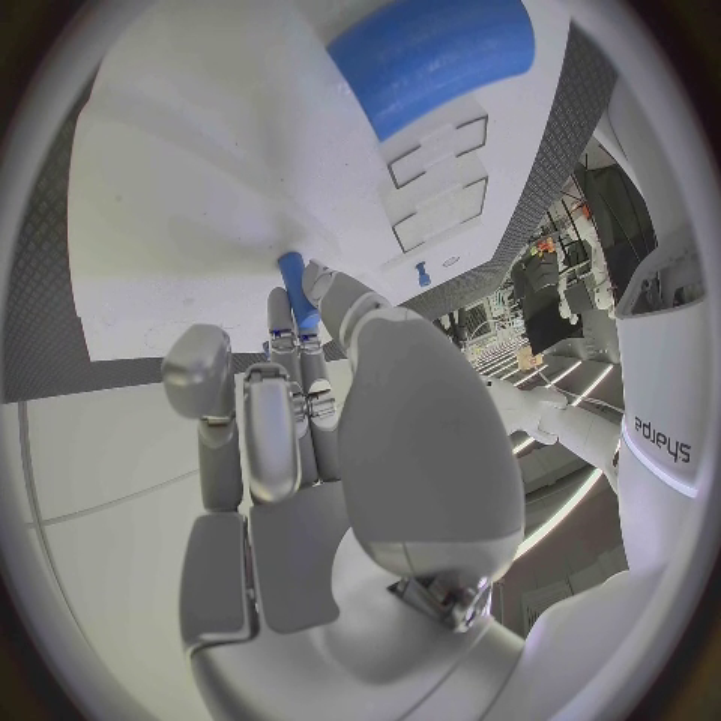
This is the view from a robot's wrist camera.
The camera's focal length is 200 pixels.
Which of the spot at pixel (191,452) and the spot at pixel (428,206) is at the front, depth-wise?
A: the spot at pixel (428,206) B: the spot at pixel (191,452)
A
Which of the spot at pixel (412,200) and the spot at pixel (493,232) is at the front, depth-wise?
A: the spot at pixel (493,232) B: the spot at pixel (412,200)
B
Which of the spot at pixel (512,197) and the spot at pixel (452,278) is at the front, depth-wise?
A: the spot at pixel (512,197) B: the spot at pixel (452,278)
A
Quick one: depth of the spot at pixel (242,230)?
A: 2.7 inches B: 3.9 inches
B
